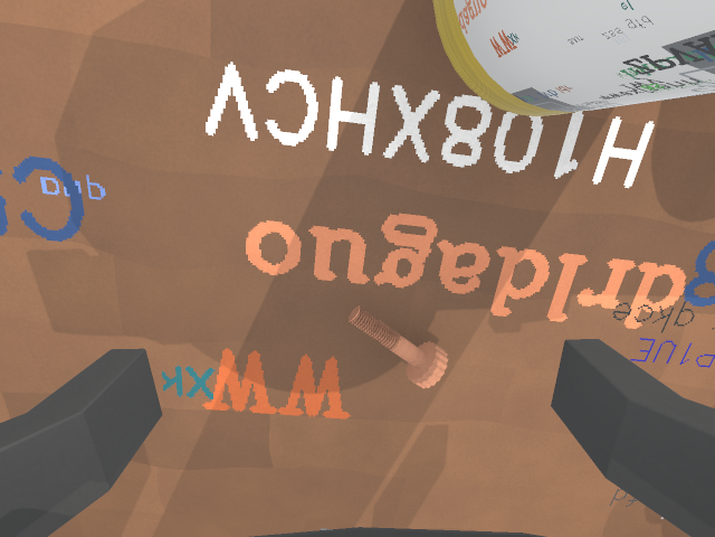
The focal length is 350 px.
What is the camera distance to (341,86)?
3.65 inches

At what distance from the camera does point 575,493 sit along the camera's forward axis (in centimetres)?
14.7

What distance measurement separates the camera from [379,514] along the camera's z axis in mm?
147

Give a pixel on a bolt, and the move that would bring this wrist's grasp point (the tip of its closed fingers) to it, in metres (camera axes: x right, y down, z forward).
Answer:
[421,360], offset (0.021, 0.001, 0.022)

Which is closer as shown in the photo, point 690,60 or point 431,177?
point 690,60

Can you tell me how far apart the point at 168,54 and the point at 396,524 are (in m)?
0.187

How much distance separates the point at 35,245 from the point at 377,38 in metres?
0.115

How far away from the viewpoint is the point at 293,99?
3.67 inches

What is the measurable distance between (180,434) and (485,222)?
132 millimetres

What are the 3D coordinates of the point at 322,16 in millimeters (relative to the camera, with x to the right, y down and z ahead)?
(-9, -63, 87)

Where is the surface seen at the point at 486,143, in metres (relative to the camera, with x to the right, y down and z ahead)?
(0.037, -0.035, 0.099)

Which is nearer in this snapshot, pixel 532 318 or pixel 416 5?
pixel 416 5

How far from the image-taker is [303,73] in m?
0.091

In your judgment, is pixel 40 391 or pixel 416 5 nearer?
pixel 416 5

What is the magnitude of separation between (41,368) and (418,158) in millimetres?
142

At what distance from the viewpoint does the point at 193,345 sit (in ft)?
0.384

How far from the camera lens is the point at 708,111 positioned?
0.098 meters

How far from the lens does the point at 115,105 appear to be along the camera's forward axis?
0.303ft
